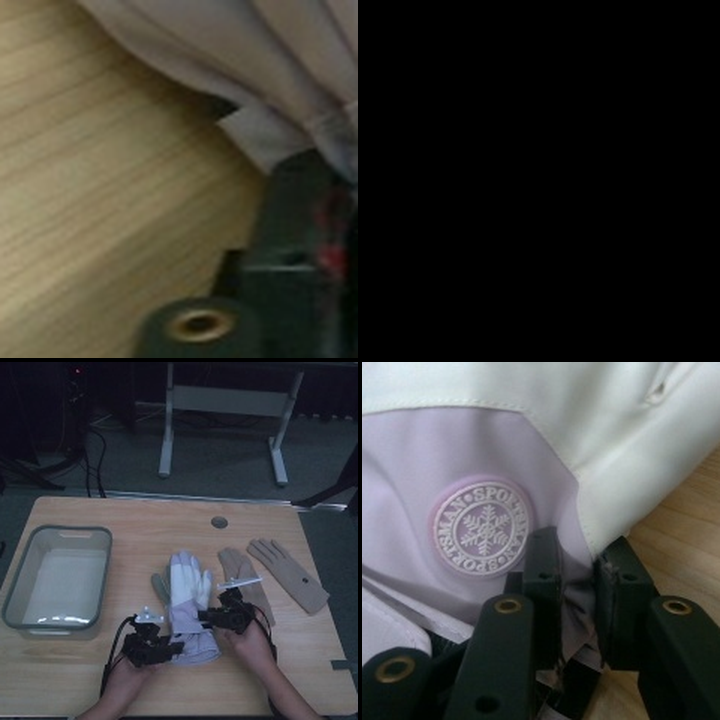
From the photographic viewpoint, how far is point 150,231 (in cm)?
11.6

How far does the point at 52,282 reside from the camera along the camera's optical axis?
4.34 inches

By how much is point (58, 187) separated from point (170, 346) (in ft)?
0.17

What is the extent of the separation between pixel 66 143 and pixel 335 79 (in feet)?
0.16

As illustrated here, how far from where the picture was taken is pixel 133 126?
12.3 cm

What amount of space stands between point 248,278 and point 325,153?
27 mm

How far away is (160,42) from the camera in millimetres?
105

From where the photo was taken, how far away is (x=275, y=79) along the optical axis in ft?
0.31

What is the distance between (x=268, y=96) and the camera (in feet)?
0.32

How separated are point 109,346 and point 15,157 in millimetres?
31

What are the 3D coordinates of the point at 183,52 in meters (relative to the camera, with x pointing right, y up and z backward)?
(0.001, 0.017, -0.103)

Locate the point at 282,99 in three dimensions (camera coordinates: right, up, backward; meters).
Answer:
(0.014, 0.011, -0.097)

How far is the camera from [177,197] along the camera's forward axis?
119 millimetres

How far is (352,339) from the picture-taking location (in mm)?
85

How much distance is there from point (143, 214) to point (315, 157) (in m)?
0.03

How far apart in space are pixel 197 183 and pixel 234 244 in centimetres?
1.2

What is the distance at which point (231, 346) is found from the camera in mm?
69

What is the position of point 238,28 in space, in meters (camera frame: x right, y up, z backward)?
(0.008, 0.019, -0.095)
